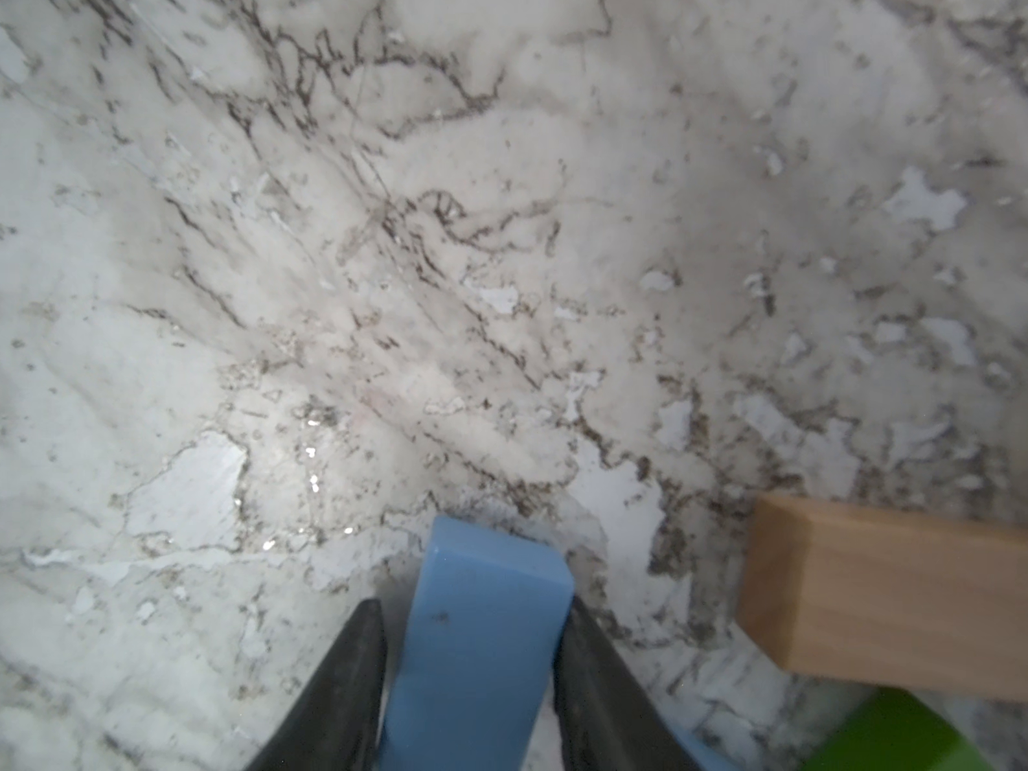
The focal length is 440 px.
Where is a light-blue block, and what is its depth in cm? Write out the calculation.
Location: (491, 602)
Edges: (405, 641), (548, 681)
Span in pixels = sqrt((548 - 405)^2 + (681 - 641)^2) = 148 px
Real span: about 2.8 cm
Distance = focal length * real span / span in pixels = 440 * 2.8 / 148 = 8.3 cm
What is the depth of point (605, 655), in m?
0.078
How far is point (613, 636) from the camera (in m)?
0.099
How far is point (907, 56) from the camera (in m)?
0.091
